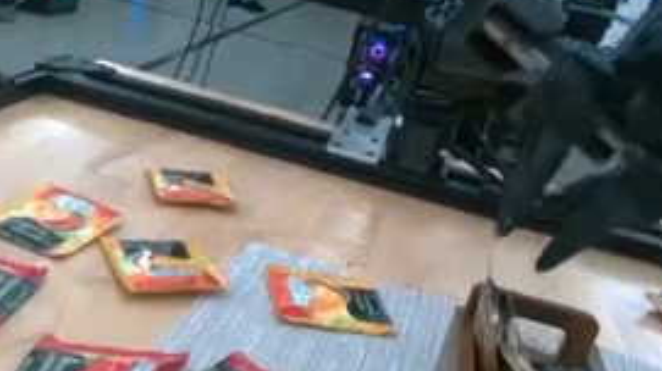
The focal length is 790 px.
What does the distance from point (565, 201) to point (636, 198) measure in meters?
0.040

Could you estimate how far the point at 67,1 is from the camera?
3891 millimetres

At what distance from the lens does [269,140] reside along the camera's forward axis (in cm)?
73.8

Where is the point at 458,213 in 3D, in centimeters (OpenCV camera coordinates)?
(11.3, 2.6, 71.2)

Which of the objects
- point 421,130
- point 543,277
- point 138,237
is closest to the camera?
point 138,237

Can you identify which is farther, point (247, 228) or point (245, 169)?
point (245, 169)

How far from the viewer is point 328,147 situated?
74.8 centimetres

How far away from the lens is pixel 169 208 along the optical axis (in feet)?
1.861

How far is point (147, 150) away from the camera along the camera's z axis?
673 mm

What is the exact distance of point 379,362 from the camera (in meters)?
0.437

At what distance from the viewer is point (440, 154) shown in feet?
2.432

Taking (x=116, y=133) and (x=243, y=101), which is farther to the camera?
(x=243, y=101)

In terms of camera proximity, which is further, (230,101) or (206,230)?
(230,101)

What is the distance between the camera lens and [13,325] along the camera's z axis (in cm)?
38.6

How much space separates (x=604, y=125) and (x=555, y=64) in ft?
0.118

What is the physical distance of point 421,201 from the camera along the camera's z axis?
71.7cm

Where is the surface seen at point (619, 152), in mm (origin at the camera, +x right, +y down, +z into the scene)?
(134, -15, 374)

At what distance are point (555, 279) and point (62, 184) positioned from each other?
1.248 ft

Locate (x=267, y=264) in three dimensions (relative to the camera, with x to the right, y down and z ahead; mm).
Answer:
(-42, 53, 521)

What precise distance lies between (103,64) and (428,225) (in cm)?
39.3

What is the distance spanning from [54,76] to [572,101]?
54.0cm

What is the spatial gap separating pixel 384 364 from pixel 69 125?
0.387 metres

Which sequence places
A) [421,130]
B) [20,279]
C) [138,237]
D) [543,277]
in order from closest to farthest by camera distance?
[20,279], [138,237], [543,277], [421,130]
